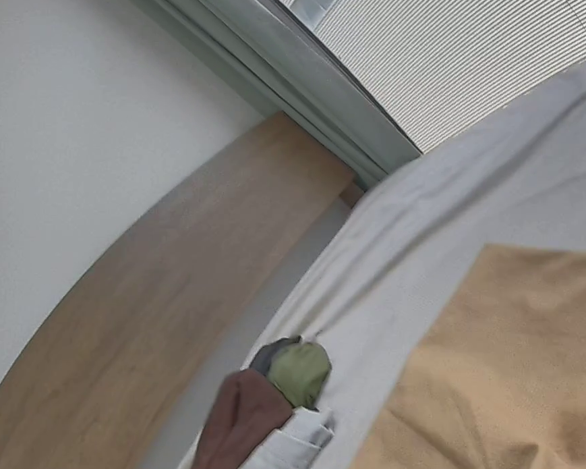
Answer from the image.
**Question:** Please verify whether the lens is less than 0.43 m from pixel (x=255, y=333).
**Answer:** no

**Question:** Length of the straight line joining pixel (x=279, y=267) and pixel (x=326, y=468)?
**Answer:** 0.857 m

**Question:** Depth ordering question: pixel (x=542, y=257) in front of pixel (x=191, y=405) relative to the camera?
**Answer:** yes

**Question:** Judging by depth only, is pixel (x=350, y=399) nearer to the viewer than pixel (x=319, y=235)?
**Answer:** yes

